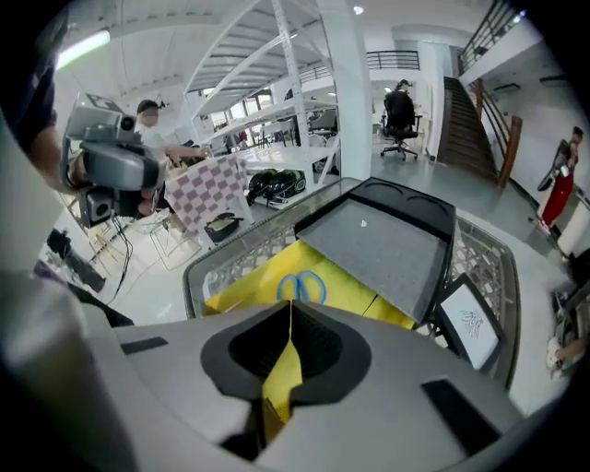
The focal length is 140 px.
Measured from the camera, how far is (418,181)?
3.897 ft

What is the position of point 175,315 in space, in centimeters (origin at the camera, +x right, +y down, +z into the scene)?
(-97.8, 68.6, 84.0)

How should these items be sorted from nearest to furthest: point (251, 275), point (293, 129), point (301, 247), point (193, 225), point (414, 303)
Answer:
1. point (414, 303)
2. point (251, 275)
3. point (301, 247)
4. point (193, 225)
5. point (293, 129)

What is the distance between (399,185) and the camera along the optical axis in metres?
0.254

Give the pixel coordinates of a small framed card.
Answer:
(467,324)

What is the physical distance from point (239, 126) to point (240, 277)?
1457mm

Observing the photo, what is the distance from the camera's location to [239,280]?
0.610 ft

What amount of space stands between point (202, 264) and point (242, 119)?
4.099 feet

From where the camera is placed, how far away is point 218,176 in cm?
105.2

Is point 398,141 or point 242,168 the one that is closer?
point 242,168

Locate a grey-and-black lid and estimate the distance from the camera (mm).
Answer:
[378, 244], 175 mm

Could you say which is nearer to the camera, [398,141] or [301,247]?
[301,247]

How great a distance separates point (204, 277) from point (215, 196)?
1049 mm

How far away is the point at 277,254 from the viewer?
0.212m

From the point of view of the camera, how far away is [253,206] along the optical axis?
1802 mm

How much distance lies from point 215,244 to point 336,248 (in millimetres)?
1471

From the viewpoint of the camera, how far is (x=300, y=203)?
0.421m

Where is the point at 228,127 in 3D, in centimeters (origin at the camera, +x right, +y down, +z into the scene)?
(-65.8, -105.7, 112.2)

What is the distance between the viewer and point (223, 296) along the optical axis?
17.9cm

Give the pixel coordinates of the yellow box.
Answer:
(241,277)
